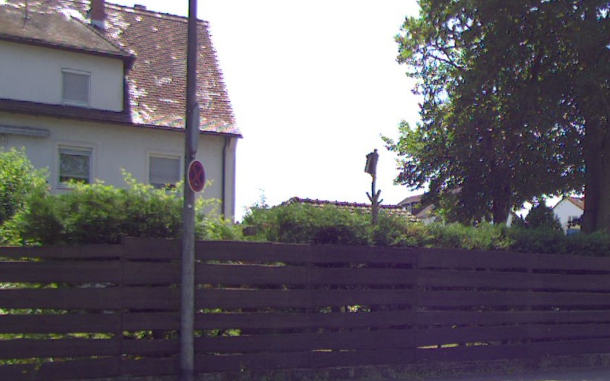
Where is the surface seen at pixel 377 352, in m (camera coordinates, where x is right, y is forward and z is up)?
(1.04, 10.22, -2.24)

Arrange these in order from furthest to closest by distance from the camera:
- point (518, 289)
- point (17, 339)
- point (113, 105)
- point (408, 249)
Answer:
point (113, 105), point (518, 289), point (408, 249), point (17, 339)

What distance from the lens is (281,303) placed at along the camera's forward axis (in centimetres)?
980

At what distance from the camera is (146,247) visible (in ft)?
30.6

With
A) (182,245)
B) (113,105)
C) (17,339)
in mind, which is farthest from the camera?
(113,105)

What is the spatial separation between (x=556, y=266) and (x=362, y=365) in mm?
3840

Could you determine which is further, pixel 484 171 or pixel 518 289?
pixel 484 171

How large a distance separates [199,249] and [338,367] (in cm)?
247

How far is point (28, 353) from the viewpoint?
8.74 meters

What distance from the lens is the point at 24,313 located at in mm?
8752

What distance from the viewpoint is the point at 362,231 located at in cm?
1059

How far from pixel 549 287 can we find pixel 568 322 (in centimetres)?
68

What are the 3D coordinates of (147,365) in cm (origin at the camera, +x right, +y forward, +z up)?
(-191, 914, -208)

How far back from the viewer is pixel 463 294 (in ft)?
35.6

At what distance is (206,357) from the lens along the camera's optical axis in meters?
9.33

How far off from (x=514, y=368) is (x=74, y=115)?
20.1 m

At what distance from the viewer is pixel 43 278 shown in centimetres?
886

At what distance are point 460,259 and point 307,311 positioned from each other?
262cm

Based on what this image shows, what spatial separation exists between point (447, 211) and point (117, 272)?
16.9 m

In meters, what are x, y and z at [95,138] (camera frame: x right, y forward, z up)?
(-7.24, 27.50, 1.68)

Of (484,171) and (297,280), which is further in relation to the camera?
(484,171)

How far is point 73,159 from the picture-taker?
27549mm

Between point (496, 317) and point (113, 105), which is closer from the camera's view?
point (496, 317)
